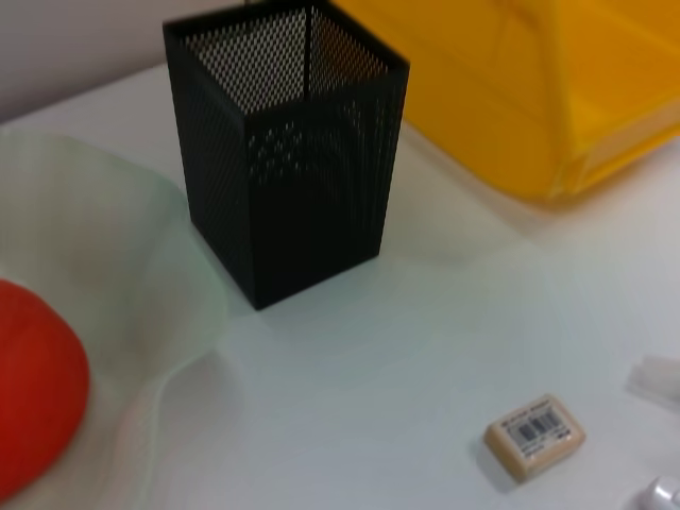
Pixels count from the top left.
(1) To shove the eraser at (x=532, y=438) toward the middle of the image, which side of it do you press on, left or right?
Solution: right
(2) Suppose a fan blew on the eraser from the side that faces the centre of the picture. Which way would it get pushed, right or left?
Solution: right
